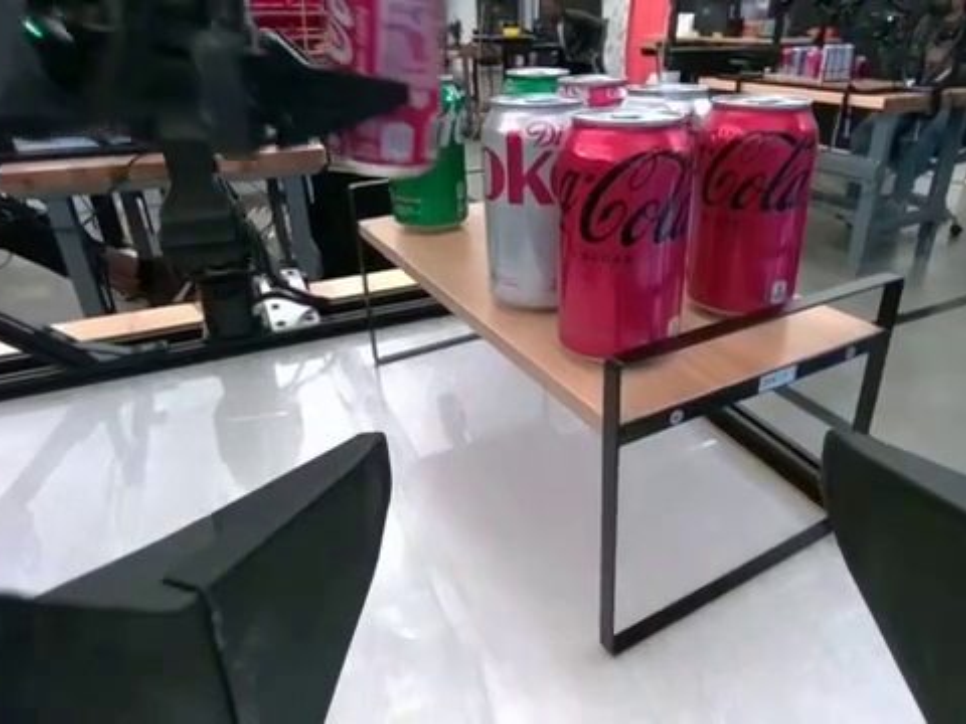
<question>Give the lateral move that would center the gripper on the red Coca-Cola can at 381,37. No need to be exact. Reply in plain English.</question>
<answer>The left-right offset of the red Coca-Cola can at 381,37 with respect to the end effector is 10 centimetres to the left.</answer>
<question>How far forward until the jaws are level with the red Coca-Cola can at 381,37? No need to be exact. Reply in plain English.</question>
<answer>Along the tool axis, the red Coca-Cola can at 381,37 sits beyond the tool tip by 28 centimetres.</answer>
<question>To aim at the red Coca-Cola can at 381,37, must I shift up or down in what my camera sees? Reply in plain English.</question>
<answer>From the wrist cam's viewpoint, getting the tool on the red Coca-Cola can at 381,37 means going up.</answer>
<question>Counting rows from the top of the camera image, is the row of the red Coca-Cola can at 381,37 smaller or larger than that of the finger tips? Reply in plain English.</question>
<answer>The row number is smaller for the red Coca-Cola can at 381,37.</answer>
